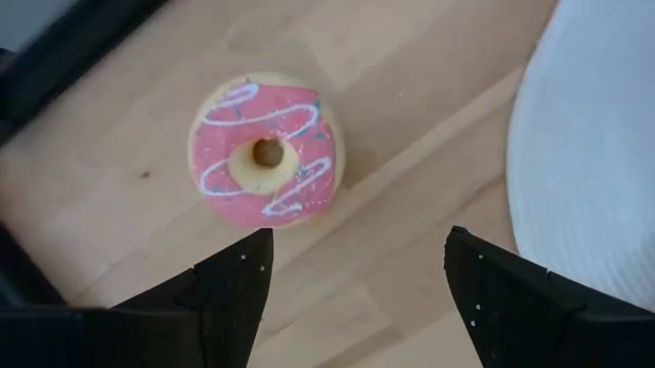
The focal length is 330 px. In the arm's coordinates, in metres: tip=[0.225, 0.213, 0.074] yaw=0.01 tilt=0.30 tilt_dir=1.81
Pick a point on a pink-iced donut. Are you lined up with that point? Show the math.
Pink-iced donut: pixel (264, 108)
Where the gripper would land: (358, 214)
Gap right in the picture ≈ -0.044 m
Gap up in the picture ≈ 0.053 m
Picture right, in the arm's axes = (cos(yaw), sin(yaw)) = (cos(0.01), sin(0.01)) = (1.000, 0.010)
Picture up, in the arm's axes = (-sin(yaw), cos(yaw)) = (-0.010, 1.000)
Move = gap right × picture right + gap up × picture up = -0.044 × (1.000, 0.010) + 0.053 × (-0.010, 1.000) = (-0.045, 0.053) m
Goal = tip + move = (0.225, 0.213) + (-0.045, 0.053) = (0.180, 0.266) m
Length of the move = √((-0.045)² + 0.053²) = 0.070 m
Lined up (within 0.02 m)? 0.070 ≥ 0.02, so no
